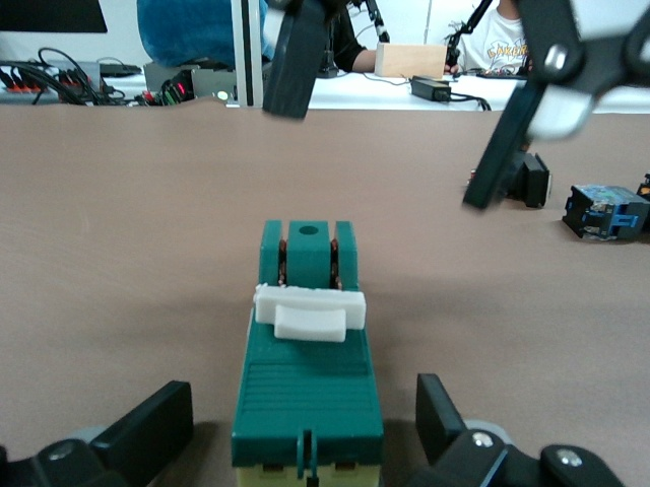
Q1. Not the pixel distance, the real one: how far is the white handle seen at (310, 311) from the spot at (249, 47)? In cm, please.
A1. Best guess: 58.3 centimetres.

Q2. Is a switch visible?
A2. yes

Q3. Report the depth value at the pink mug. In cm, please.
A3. The camera can't see the pink mug from here.

